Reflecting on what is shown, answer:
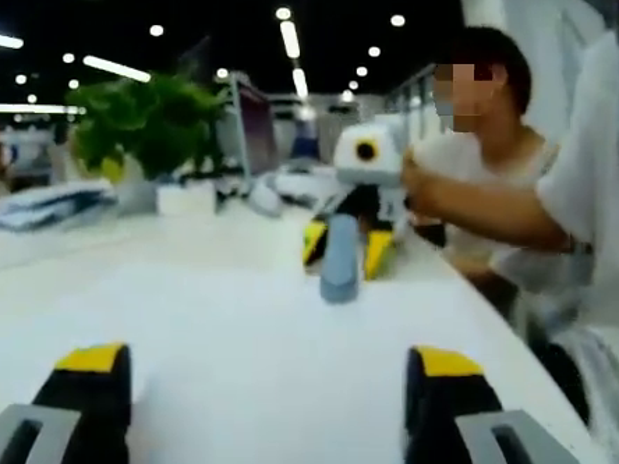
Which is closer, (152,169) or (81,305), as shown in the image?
(81,305)

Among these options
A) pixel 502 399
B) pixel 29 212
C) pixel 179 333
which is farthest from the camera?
pixel 29 212

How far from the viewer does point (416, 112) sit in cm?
492.1

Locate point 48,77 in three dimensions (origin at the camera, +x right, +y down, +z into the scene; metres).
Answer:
(-5.046, -2.995, 3.494)

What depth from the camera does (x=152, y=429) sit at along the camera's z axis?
9.5 centimetres

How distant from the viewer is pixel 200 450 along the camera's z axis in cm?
9.1

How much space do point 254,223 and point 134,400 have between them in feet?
1.123

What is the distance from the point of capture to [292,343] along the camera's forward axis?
6.78 inches

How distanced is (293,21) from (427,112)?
8.933 feet

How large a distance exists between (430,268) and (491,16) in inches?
117.01

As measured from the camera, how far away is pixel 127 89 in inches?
15.83

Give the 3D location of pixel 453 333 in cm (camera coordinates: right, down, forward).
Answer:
(10.0, 7.0, 17.9)

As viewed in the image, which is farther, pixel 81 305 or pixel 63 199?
pixel 63 199

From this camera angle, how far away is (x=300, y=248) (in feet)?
1.112

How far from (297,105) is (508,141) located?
624.9 centimetres

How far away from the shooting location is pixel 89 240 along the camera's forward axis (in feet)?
1.042

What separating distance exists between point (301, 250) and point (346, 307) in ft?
0.422

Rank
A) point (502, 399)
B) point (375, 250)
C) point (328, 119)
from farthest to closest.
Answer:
1. point (328, 119)
2. point (375, 250)
3. point (502, 399)

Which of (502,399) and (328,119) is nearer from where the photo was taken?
(502,399)

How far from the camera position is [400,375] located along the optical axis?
144 mm

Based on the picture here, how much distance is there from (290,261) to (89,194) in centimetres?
47.4

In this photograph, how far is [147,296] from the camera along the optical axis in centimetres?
20.9

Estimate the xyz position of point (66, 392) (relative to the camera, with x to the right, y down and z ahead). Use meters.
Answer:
(-0.071, 0.051, 0.057)
